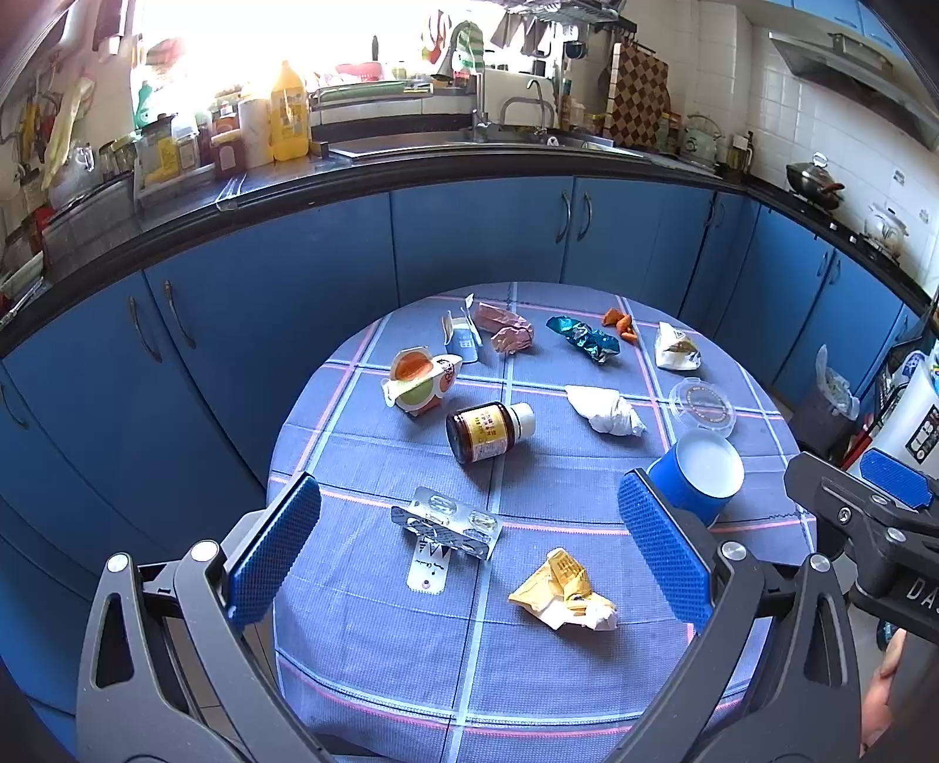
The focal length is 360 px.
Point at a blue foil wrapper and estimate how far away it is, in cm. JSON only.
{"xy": [594, 343], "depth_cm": 39.6}
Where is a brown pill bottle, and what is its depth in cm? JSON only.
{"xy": [487, 430], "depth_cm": 27.6}
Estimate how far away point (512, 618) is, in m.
0.204
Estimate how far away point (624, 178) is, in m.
0.662
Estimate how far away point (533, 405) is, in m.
0.349
